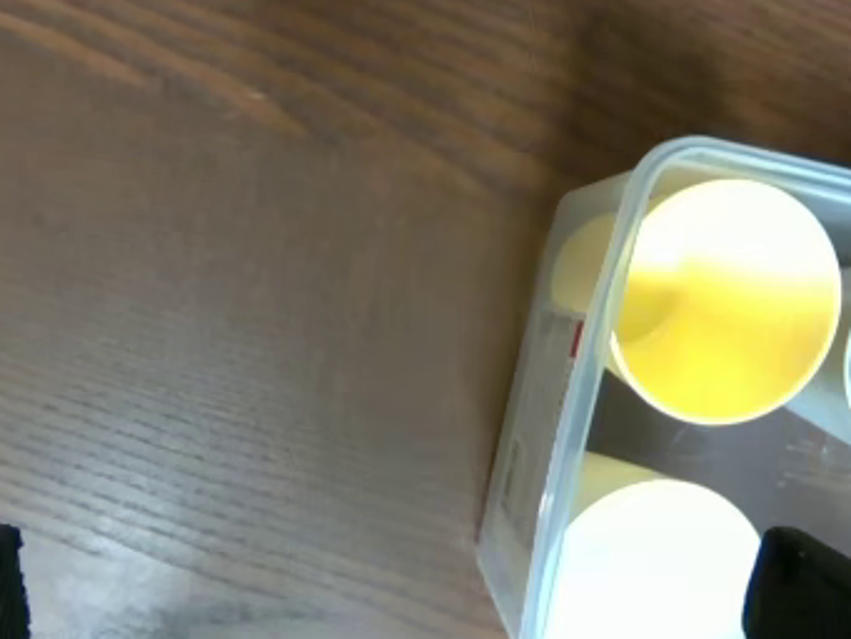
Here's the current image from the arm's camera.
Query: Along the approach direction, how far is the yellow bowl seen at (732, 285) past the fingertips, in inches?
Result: 8 inches.
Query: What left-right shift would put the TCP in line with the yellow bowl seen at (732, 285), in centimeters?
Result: Right by 13 centimeters.
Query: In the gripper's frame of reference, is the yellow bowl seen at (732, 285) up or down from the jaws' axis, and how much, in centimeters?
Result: Down by 6 centimeters.
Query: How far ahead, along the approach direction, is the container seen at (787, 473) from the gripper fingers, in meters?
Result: 0.21 meters.
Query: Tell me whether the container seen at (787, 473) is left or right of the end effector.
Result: Right.
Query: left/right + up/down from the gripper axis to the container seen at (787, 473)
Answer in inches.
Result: Right by 7 inches / down by 6 inches.
